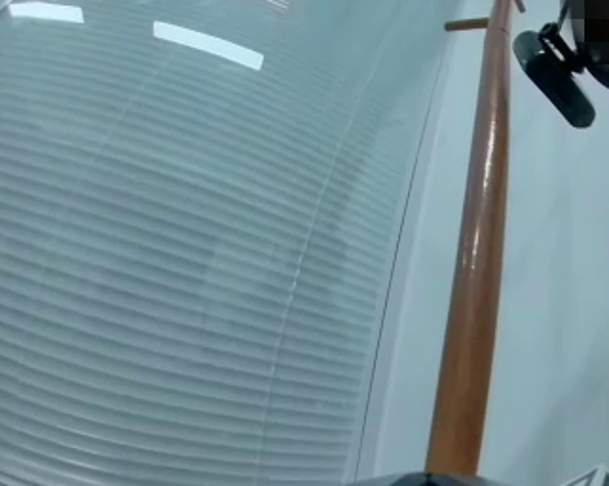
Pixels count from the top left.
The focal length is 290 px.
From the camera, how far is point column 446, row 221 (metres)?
Roughly 0.485 m from the viewpoint.
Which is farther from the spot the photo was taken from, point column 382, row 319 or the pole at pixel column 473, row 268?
Probably point column 382, row 319.
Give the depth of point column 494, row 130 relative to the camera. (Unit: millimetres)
Close to 183 mm.
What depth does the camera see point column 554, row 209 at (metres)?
I'd say 0.307 m.
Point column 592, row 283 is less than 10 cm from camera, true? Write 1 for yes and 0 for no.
0
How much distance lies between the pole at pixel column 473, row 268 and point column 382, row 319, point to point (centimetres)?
roughly 33.6 cm
